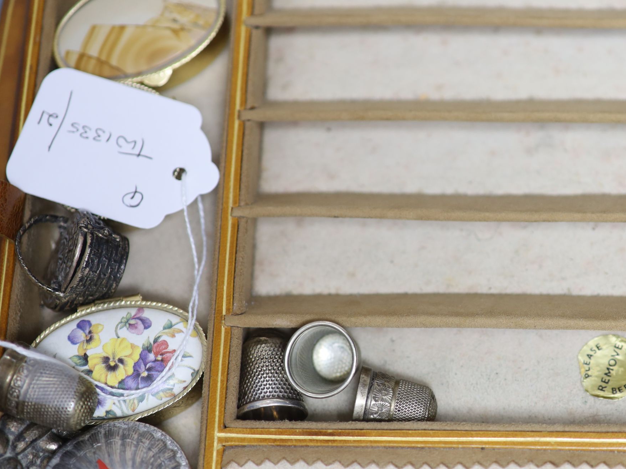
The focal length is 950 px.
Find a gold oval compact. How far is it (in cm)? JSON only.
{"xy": [128, 353], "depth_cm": 22.3}
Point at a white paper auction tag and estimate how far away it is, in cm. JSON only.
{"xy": [111, 149], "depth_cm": 23.1}
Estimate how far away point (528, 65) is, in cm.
24.5
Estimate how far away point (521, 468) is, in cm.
21.8
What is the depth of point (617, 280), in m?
0.234
